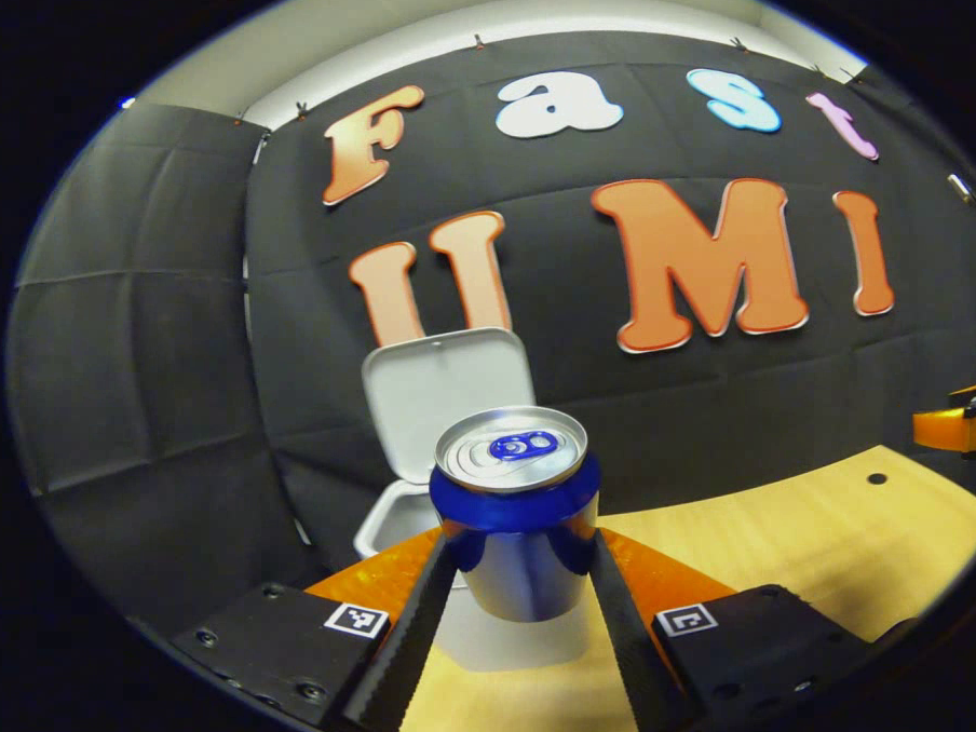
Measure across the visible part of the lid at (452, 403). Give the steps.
Real size ≈ 22.0 cm
Endpoints: (374, 422), (532, 385)
Size in the image = √((532 - 374)² + (422 - 385)²) = 162 px
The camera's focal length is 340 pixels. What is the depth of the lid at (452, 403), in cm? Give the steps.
Distance from the camera = focal length · real size / size in the image = 340 · 22.0 / 162 = 46.2 cm
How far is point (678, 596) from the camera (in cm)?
7.4
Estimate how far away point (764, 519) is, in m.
0.51
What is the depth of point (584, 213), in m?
0.54
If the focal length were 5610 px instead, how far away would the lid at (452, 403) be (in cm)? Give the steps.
Distance from the camera = focal length · real size / size in the image = 5610 · 22.0 / 162 = 761.9 cm
